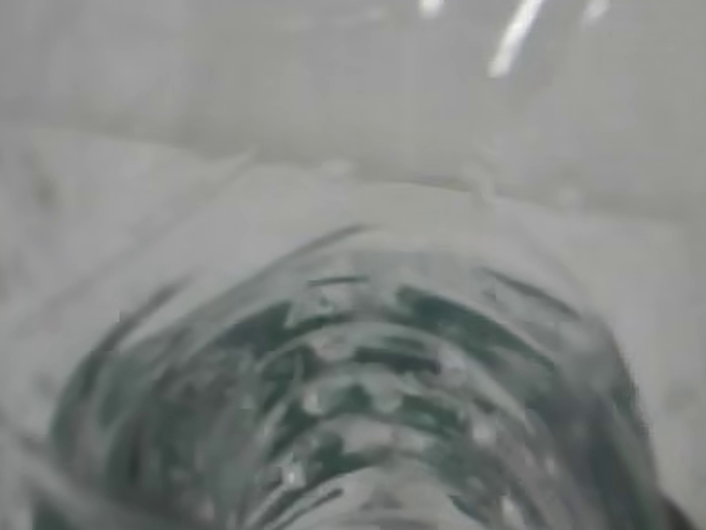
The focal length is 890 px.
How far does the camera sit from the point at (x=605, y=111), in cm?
43.3 centimetres
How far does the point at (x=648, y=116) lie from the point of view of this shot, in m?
0.433 metres
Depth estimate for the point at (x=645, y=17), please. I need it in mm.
405 millimetres
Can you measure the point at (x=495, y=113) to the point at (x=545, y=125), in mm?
26 millimetres
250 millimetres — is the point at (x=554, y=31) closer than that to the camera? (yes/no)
no
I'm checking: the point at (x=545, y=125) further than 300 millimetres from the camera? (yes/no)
yes
